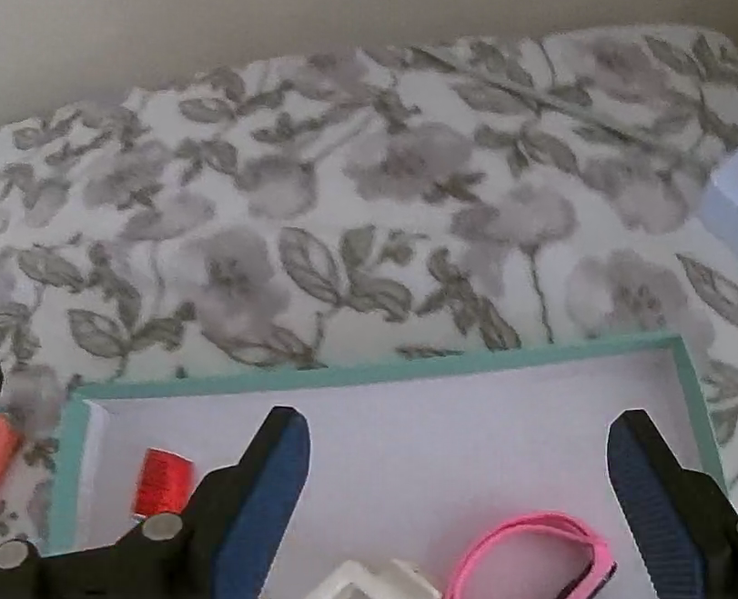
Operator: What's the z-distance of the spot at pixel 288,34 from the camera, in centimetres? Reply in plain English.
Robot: I'd say 42.0 cm.
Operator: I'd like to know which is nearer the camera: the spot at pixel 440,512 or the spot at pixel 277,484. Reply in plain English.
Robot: The spot at pixel 277,484.
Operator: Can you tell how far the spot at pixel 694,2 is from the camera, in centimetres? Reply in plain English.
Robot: It's about 35.1 cm away.
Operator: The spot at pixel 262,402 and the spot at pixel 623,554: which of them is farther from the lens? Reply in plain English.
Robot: The spot at pixel 262,402 is farther.
